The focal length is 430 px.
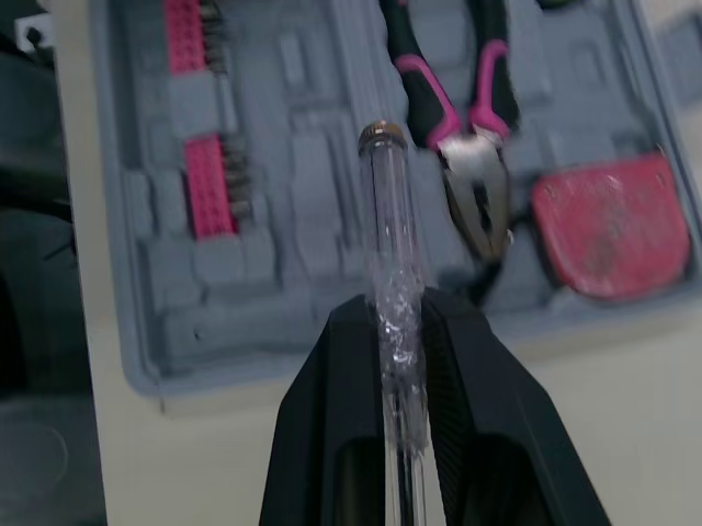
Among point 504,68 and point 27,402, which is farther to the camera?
point 27,402

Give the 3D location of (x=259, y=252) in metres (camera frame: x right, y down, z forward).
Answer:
(-0.040, -0.004, 0.184)

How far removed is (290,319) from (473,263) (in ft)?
0.269

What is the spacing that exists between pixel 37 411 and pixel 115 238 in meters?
0.161

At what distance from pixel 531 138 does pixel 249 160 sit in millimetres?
127

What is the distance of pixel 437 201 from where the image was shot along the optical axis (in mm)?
186

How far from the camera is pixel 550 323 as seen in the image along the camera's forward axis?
0.178 metres

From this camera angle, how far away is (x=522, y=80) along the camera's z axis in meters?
0.195

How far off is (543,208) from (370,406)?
0.488ft

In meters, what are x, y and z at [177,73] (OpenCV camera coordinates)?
(-0.080, -0.086, 0.194)

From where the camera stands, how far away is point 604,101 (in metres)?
0.193

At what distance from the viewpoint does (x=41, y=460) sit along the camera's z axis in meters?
0.257

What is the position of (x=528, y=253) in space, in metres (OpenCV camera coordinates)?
(0.077, -0.004, 0.187)

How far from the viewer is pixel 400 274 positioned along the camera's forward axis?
0.095m

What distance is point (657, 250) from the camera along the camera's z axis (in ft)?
0.570

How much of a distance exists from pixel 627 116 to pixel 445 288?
4.51 inches

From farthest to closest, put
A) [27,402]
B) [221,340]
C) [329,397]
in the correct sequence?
[27,402], [221,340], [329,397]

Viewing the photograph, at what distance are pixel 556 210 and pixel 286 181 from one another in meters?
0.117

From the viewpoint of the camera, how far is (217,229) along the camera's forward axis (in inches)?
7.30

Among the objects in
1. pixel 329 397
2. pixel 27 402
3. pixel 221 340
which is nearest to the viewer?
pixel 329 397

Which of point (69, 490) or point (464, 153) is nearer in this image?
point (464, 153)

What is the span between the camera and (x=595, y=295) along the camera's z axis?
17.4 cm

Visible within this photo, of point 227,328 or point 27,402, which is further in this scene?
point 27,402
